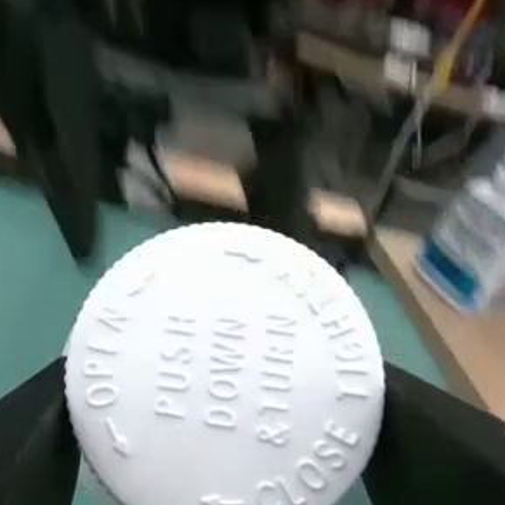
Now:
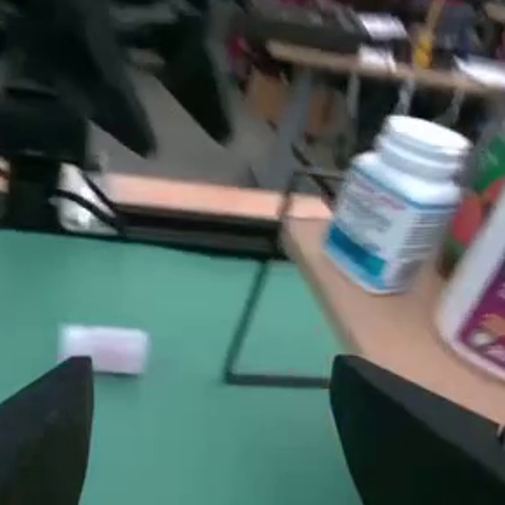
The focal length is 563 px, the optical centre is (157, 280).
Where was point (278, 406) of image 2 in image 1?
hidden
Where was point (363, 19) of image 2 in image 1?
[392, 29]
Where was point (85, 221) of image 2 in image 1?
[147, 197]
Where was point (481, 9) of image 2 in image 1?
[503, 39]
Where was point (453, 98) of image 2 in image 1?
[466, 122]
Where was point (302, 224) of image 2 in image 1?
[391, 239]
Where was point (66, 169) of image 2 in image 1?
[138, 149]
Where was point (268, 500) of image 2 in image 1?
hidden
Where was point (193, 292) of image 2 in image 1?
hidden
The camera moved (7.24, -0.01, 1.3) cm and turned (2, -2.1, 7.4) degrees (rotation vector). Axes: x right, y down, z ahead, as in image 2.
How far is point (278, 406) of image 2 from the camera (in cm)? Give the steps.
In image 1: hidden, so can't triangulate
Estimated depth ~ 41.9 cm
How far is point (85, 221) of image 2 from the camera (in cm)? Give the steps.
In image 1: (147, 197)
Lens distortion: small
With the camera's turn undone = (147, 197) rotated by (-2, 2.1, -7.4) degrees = (158, 218)
Disparity in x = 158 - 85 = 73 px
Pixels from centre = 158 - 157 = 1 px
Depth = (focal length * move right - pixels from centre * move ahead) / disparity = (563 * 7.24 - 1 * 1.3) / 73 = (4076.12 - 1.3) / 73 = 4074.82 / 73 = 55.8 cm
